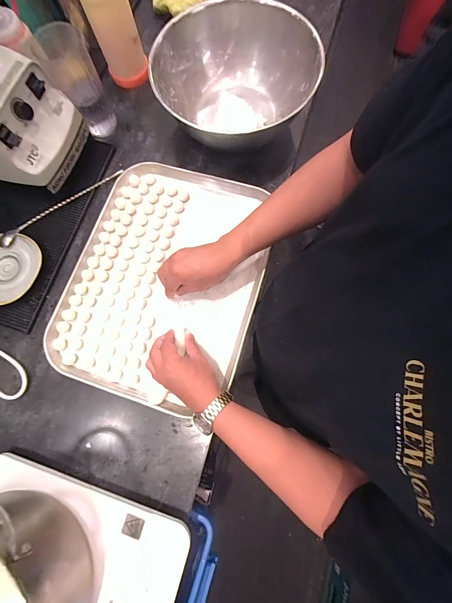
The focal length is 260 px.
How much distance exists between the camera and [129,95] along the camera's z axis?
626 millimetres

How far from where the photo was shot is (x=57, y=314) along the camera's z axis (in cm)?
48.9

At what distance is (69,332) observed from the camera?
493 millimetres

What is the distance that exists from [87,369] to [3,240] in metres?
0.317

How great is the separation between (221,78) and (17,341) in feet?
2.370

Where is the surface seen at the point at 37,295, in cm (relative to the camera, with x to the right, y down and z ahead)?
(-37.8, -1.3, 51.4)

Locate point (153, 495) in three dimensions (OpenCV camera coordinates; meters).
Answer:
(-0.123, 0.326, 0.429)

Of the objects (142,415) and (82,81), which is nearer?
(142,415)

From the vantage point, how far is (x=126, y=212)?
1.790ft

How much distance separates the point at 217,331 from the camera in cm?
50.1

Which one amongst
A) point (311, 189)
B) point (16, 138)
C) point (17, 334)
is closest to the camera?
point (311, 189)

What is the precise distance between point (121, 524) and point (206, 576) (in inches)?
20.15

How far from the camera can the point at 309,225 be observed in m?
0.411

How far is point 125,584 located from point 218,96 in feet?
3.092

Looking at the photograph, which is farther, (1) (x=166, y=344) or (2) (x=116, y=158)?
(2) (x=116, y=158)

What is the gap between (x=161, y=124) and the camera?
0.602 meters

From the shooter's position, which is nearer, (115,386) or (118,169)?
(115,386)

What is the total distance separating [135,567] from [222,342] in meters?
0.367

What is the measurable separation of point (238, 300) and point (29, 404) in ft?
1.421

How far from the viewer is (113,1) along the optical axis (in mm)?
484

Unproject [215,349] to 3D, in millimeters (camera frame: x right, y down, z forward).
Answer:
(-20, 91, 491)

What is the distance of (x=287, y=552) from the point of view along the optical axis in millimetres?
1195

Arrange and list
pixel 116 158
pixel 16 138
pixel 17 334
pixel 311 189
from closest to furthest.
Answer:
pixel 311 189, pixel 16 138, pixel 17 334, pixel 116 158
